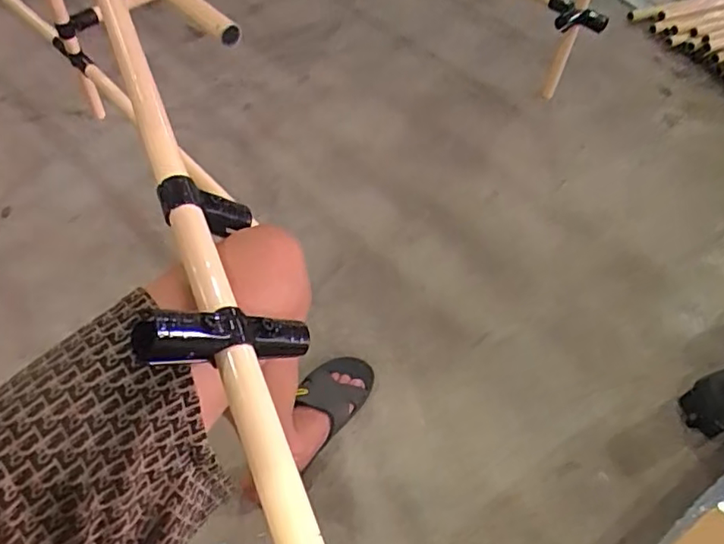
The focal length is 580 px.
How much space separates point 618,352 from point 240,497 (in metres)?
0.689

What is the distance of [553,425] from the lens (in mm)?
955

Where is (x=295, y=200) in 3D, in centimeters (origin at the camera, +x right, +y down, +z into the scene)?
(-13.3, -14.2, 117.2)

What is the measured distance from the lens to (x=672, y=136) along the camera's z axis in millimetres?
1421

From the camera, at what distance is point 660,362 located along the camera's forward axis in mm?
1031

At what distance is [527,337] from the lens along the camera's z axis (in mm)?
1052

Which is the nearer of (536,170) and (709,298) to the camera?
(709,298)

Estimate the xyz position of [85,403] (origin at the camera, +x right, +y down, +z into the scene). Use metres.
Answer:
(-0.188, 0.089, 0.397)

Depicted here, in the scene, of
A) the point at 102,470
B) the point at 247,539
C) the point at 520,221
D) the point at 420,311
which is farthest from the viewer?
the point at 520,221

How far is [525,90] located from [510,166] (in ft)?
0.887

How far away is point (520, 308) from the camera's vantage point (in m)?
1.087

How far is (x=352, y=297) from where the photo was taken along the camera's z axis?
107.7 centimetres

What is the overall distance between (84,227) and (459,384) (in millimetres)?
728

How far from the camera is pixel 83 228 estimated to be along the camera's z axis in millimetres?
1065

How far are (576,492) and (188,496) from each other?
0.644 meters

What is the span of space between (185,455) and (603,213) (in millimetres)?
1057

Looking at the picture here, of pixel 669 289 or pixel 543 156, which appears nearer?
pixel 669 289

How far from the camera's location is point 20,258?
3.475ft

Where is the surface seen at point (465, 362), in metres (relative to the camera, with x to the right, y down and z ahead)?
(0.180, 0.157, 1.019)

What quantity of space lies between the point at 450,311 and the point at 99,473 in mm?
762

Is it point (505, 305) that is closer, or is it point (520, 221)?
point (505, 305)

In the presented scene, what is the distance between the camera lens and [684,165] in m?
1.351

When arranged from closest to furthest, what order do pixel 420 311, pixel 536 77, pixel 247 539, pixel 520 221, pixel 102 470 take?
pixel 102 470, pixel 247 539, pixel 420 311, pixel 520 221, pixel 536 77
